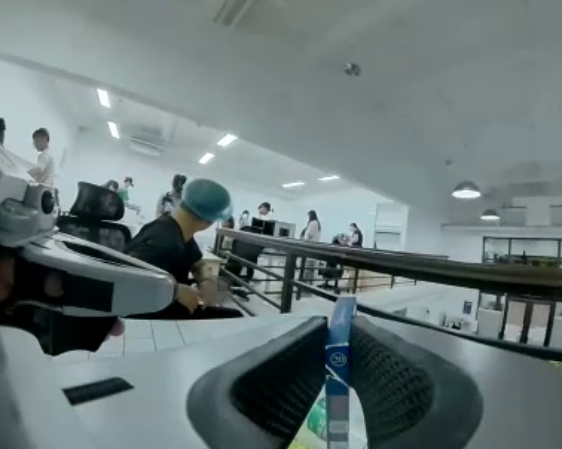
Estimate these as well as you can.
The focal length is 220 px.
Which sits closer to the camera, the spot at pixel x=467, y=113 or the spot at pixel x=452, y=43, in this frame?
I'd say the spot at pixel x=452, y=43.
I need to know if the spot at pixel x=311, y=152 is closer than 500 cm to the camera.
yes
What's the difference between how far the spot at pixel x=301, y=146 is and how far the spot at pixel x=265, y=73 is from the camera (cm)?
48 cm behind.
